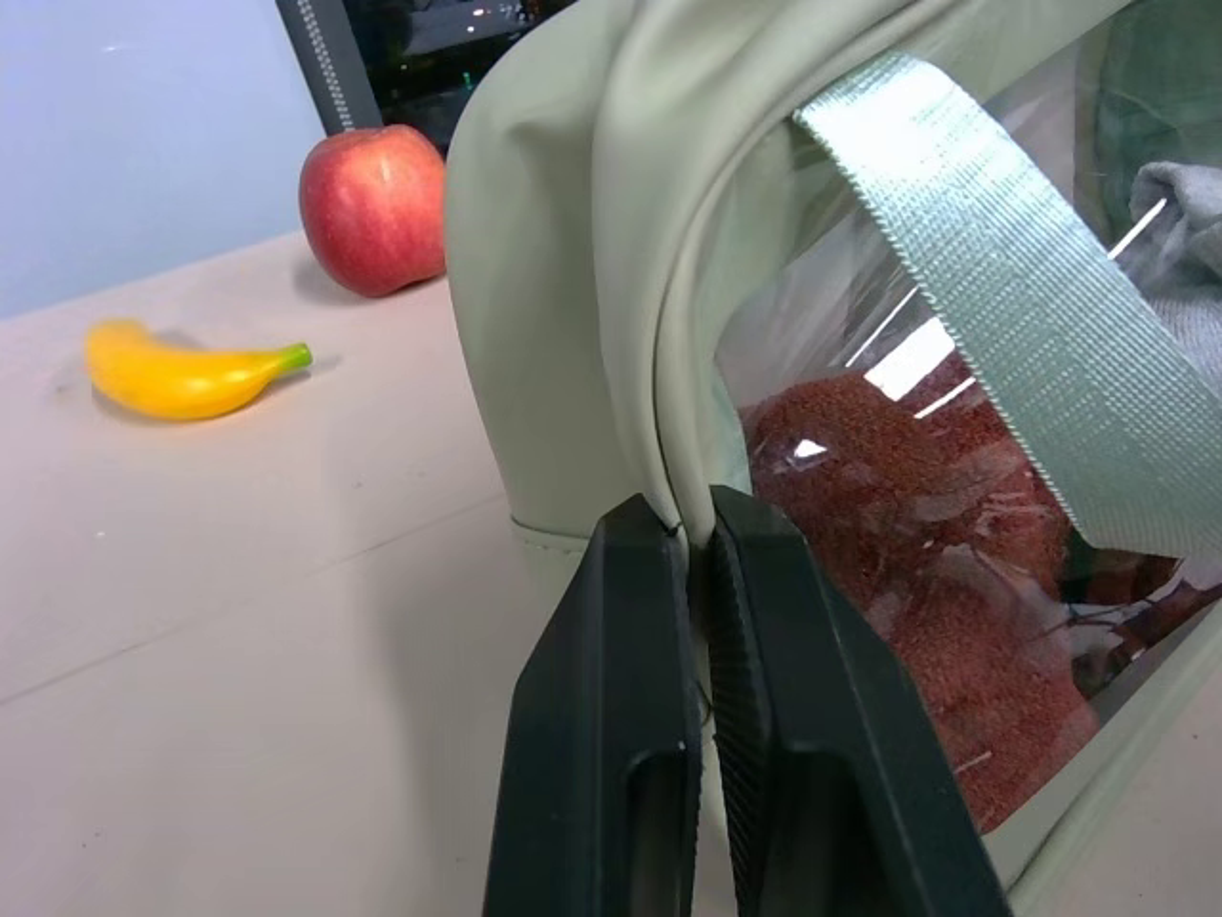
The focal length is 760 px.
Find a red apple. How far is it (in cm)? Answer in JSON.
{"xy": [371, 182], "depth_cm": 39.9}
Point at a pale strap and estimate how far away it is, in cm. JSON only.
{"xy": [1110, 409], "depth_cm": 9.4}
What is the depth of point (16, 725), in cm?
22.2
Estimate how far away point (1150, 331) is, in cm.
9.0
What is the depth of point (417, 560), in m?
0.246
